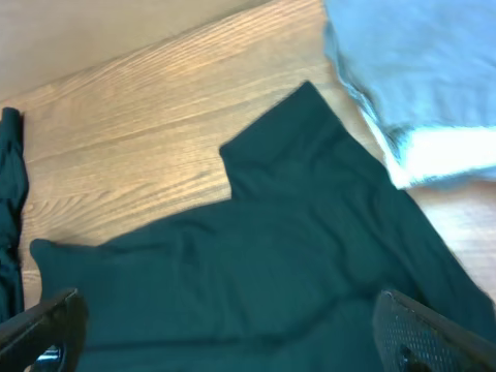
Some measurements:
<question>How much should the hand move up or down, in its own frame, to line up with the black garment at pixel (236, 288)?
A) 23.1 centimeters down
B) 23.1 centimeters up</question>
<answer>A)</answer>
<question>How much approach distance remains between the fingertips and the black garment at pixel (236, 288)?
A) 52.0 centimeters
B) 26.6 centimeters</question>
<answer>B)</answer>
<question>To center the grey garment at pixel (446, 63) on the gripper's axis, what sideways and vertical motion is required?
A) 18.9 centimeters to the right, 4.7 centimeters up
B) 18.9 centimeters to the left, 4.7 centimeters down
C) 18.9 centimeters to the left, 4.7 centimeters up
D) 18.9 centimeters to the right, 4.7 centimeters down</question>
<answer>A)</answer>
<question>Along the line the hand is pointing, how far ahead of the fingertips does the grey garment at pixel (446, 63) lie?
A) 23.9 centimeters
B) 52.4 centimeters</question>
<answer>A)</answer>
